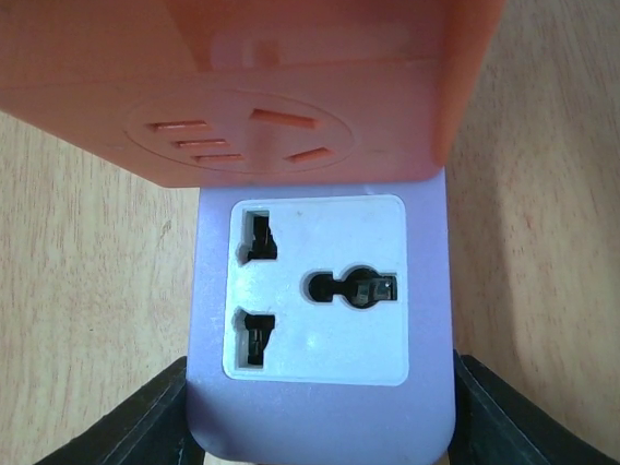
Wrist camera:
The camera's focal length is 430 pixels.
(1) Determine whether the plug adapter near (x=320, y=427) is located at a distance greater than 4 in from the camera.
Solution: No
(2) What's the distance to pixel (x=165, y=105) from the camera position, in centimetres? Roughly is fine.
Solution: Approx. 6 cm
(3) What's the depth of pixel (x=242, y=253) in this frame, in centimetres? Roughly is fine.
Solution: Approx. 8 cm
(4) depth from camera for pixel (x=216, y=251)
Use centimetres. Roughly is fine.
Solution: Approx. 8 cm
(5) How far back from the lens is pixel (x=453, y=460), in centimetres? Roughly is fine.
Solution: Approx. 9 cm
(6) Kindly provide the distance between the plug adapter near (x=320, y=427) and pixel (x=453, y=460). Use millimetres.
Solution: Approx. 32 mm
